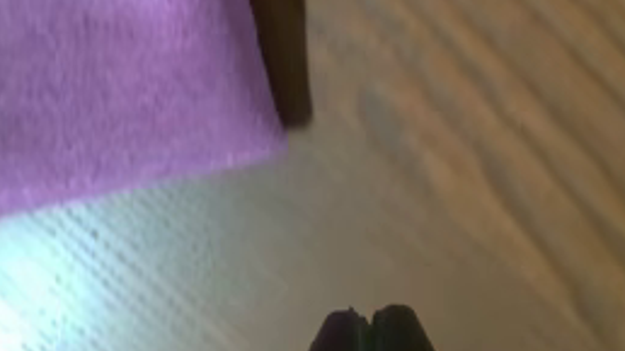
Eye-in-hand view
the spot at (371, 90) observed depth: 24 cm
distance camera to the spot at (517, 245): 25 cm
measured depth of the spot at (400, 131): 24 cm
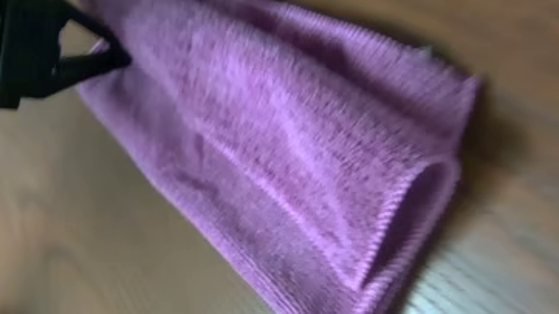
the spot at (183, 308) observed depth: 28 cm
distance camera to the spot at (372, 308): 19 cm
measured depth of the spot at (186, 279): 28 cm
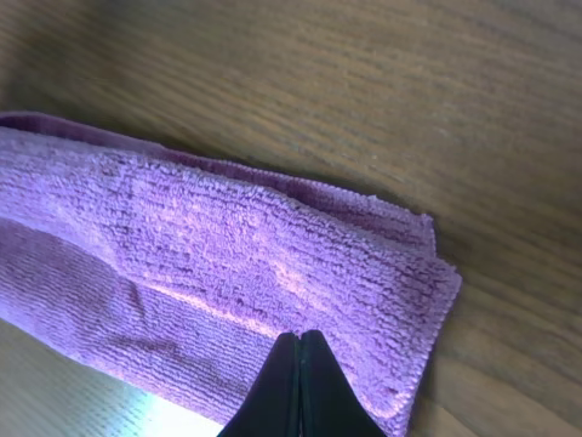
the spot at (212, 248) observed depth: 17 cm
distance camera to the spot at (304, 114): 20 cm
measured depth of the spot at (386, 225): 17 cm
